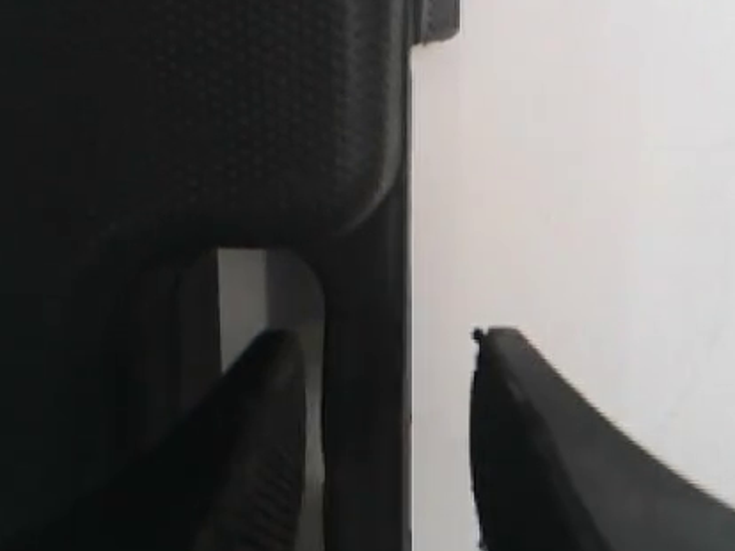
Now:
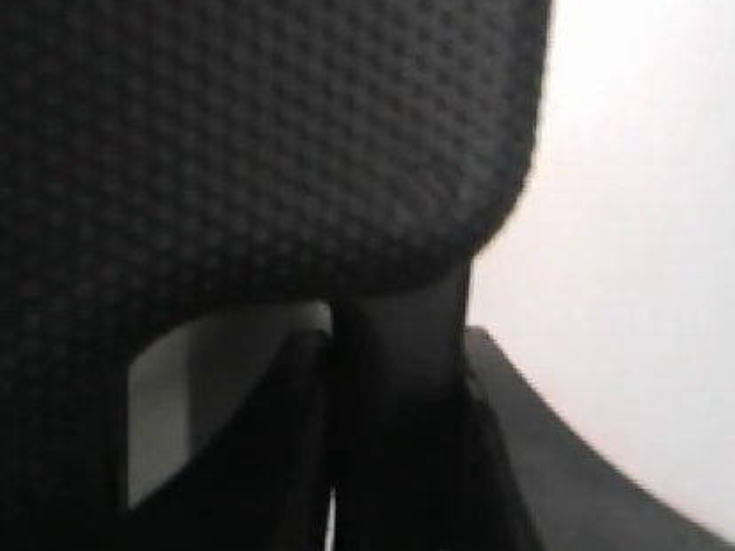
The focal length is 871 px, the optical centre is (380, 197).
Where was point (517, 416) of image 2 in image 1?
on the gripper
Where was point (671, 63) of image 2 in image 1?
out of view
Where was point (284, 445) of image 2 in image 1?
on the gripper
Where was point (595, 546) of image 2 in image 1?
on the gripper
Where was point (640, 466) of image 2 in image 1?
out of view
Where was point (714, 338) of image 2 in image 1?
out of view
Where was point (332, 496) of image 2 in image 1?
on the gripper
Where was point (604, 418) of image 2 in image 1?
out of view
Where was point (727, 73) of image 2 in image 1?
out of view
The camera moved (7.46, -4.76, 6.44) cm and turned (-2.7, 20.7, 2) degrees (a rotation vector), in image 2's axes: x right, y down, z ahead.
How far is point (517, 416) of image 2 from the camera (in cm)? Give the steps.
Match in image 1: it moves with the camera, so can't triangulate
Depth by eye ≈ 9.0 cm
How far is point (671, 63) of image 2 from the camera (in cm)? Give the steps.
Match in image 1: out of view, so can't triangulate
Depth by eye ≈ 13.7 cm
